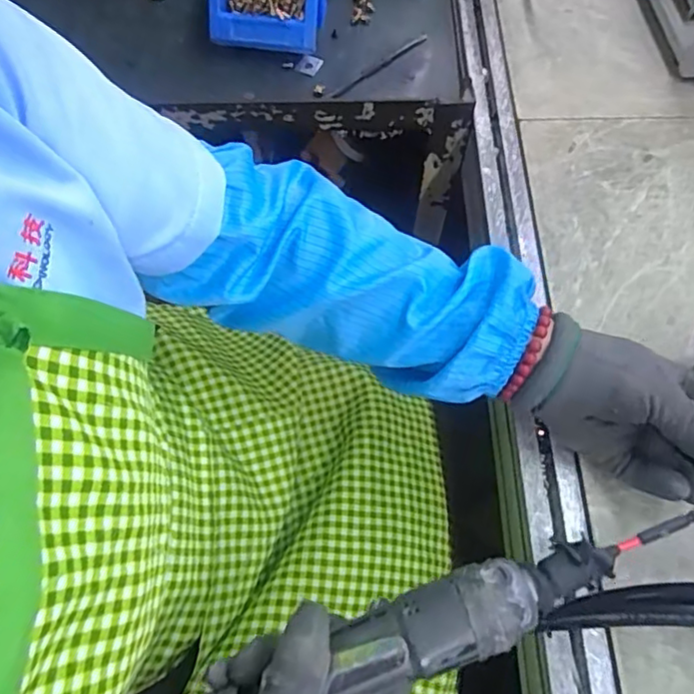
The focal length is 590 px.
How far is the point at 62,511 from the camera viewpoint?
9.15 inches

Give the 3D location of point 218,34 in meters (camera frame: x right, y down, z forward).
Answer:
(-0.127, -0.308, 0.555)

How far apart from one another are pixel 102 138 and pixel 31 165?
4.7cm

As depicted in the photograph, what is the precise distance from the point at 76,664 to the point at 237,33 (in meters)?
0.526

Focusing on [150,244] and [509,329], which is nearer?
[150,244]

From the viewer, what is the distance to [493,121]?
563 millimetres

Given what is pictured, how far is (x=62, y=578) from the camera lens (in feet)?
0.736

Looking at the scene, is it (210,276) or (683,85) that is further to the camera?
(683,85)

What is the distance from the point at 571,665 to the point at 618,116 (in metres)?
0.462

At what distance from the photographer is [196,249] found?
0.328 metres

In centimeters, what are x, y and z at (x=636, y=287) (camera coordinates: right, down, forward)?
(23.6, -5.0, 47.9)

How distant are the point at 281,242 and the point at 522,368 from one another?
17.0 cm

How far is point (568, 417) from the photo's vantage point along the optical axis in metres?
0.383

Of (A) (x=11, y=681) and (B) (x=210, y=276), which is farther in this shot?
(B) (x=210, y=276)

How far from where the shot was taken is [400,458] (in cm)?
53.1

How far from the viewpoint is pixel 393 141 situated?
597mm

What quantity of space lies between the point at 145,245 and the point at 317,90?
32.6 centimetres

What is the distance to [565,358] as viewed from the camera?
0.368 m

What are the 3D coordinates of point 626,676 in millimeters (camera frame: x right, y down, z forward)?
(170, 198, 384)

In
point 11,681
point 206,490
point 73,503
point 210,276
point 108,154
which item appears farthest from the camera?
point 206,490

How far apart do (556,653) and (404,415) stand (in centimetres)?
22.5

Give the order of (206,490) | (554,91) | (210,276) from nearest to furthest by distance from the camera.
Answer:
(210,276) < (206,490) < (554,91)

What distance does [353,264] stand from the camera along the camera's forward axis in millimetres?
366
